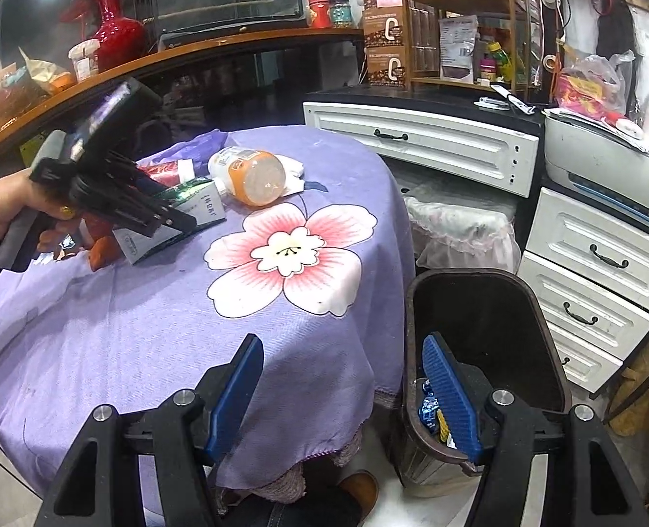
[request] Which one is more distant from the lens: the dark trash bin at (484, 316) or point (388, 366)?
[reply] The dark trash bin at (484, 316).
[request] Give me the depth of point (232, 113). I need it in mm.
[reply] Roughly 1490 mm from the viewpoint.
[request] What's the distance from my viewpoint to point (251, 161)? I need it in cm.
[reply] About 29.0 cm from the camera.
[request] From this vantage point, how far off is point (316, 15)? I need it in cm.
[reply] It's 83.6 cm away.
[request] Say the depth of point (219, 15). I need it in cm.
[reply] The depth is 71.8 cm.
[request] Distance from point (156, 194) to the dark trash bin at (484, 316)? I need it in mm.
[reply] It comes to 532 mm.
